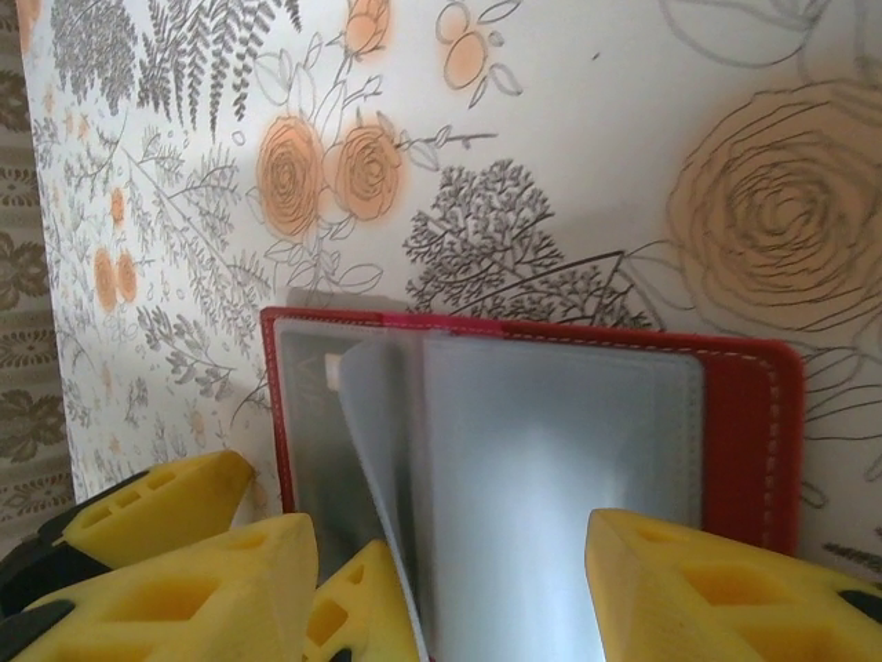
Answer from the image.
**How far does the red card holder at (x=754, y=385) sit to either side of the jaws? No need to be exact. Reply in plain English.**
5 centimeters right, roughly.

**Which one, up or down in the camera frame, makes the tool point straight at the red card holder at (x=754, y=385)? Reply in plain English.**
It's up.

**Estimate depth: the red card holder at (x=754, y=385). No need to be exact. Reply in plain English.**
It's roughly 9 centimeters from the lens.

